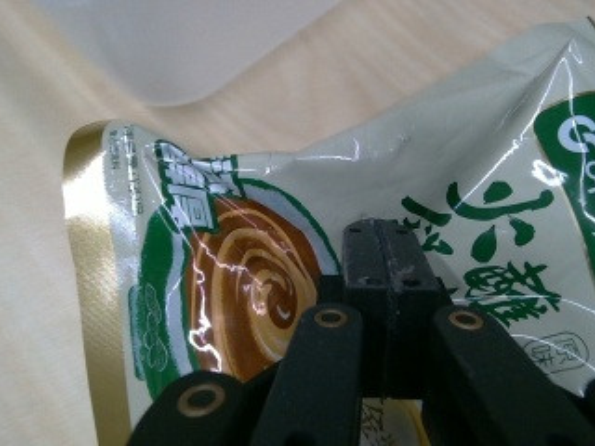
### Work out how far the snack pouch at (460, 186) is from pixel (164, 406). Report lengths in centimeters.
8.0 cm

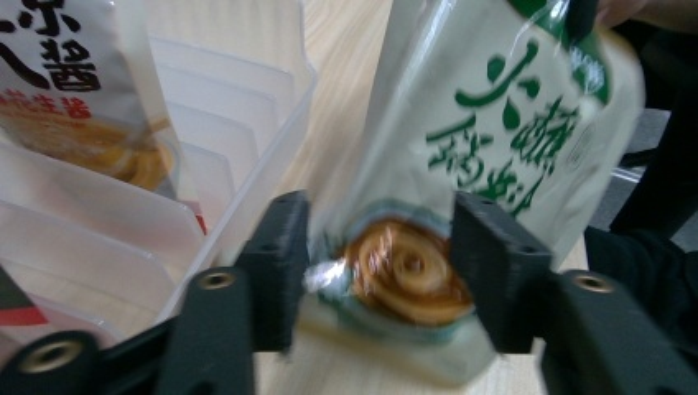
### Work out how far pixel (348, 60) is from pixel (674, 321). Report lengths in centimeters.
32.7 cm

